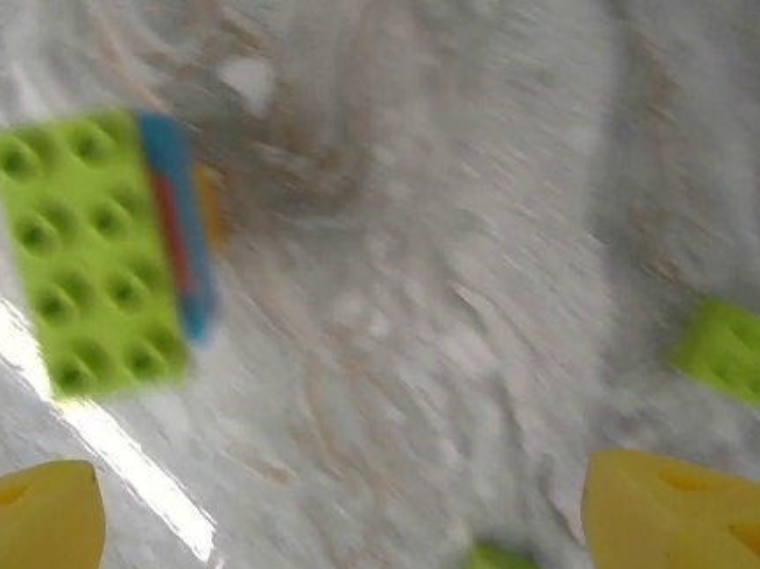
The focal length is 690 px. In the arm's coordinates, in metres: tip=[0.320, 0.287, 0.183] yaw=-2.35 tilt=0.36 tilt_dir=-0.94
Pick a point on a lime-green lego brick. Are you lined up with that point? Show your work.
Lime-green lego brick: pixel (729, 349)
Where the gripper would land: (311, 284)
Gap right in the picture ≈ 0.153 m
Gap up in the picture ≈ -0.026 m
Picture right, in the arm's axes = (cos(yaw), sin(yaw)) = (cos(-2.35), sin(-2.35)) = (-0.703, -0.711)
Picture up, in the arm's axes = (-sin(yaw), cos(yaw)) = (0.711, -0.703)
Move = gap right × picture right + gap up × picture up = 0.153 × (-0.703, -0.711) + (-0.026) × (0.711, -0.703) = (-0.126, -0.091) m
New position = tip + move = (0.320, 0.287) + (-0.126, -0.091) = (0.194, 0.196) m
Distance to move = √((-0.126)² + (-0.091)²) = 0.155 m
Lined up (within 0.02 m)? 0.155 ≥ 0.02, so no
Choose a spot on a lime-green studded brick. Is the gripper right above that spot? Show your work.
Lime-green studded brick: pixel (71, 180)
Where the gripper would land: (311, 284)
Gap right in the picture ≈ -0.053 m
Gap up in the picture ≈ 0.043 m
Picture right, in the arm's axes = (cos(yaw), sin(yaw)) = (cos(-2.35), sin(-2.35)) = (-0.703, -0.711)
Picture up, in the arm's axes = (-sin(yaw), cos(yaw)) = (0.711, -0.703)
Move = gap right × picture right + gap up × picture up = -0.053 × (-0.703, -0.711) + 0.043 × (0.711, -0.703) = (0.068, 0.007) m
New position = tip + move = (0.320, 0.287) + (0.068, 0.007) = (0.388, 0.294) m
Distance to move = √(0.068² + 0.007²) = 0.068 m
Lined up (within 0.02 m)? 0.068 ≥ 0.02, so no
